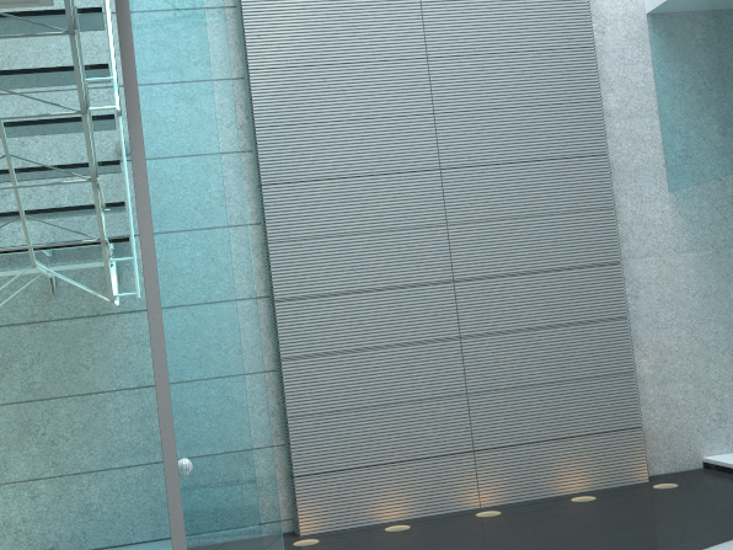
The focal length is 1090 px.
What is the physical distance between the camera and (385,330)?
19.3 ft

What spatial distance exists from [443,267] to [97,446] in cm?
207

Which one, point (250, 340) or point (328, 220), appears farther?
point (328, 220)

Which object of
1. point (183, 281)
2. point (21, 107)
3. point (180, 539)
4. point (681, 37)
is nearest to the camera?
point (180, 539)

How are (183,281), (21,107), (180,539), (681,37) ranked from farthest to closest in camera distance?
(681,37) > (21,107) > (183,281) > (180,539)

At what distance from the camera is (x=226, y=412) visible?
400 centimetres

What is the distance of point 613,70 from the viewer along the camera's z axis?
6.43m

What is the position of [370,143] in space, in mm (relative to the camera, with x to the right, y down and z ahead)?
(24, -716, 5922)

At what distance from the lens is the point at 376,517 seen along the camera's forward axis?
19.1 feet

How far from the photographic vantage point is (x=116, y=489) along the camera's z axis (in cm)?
573

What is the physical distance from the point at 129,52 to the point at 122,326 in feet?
12.2

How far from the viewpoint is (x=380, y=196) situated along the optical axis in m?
5.93

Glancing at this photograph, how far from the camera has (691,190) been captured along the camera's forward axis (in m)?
6.49

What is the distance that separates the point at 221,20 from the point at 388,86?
2.00 metres

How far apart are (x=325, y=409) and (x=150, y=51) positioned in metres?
2.42

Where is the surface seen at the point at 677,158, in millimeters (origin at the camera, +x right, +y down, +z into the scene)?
(1804, -679, 6322)

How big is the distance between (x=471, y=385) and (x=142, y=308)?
71.9 inches

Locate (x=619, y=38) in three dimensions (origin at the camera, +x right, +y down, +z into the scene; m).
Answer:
(1.50, -1.40, 6.45)

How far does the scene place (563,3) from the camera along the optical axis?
20.3 ft

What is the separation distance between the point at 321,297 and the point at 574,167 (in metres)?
1.62

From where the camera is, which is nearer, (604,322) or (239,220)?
(239,220)

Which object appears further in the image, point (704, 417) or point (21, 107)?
point (704, 417)

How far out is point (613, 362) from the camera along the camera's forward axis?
20.1 feet
